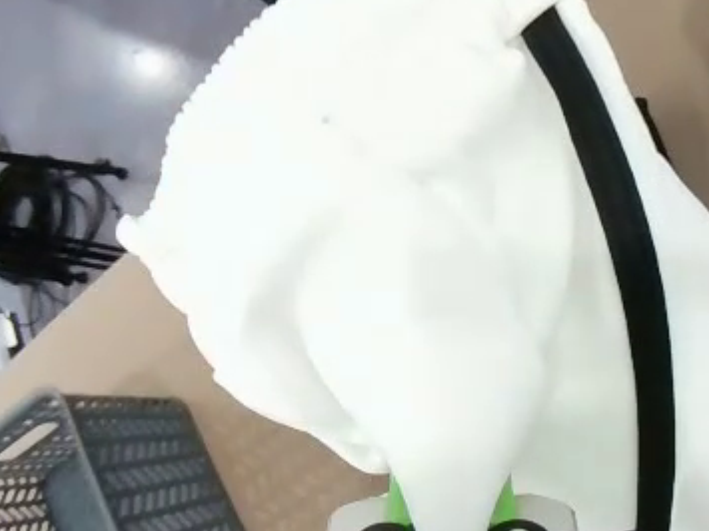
Between the surface at (656,98) and the surface at (346,300), the greater distance from the camera belongs to the surface at (656,98).
Between the surface at (266,518) and the surface at (706,348), the greater distance from the camera belongs to the surface at (266,518).
Between the surface at (192,350) and the surface at (220,190), the greater distance from the camera belongs to the surface at (192,350).
The distance separating the surface at (346,300) and the surface at (192,350) is roughly 44 cm.
From the look of it, the surface at (596,82) is 14 cm from the camera.
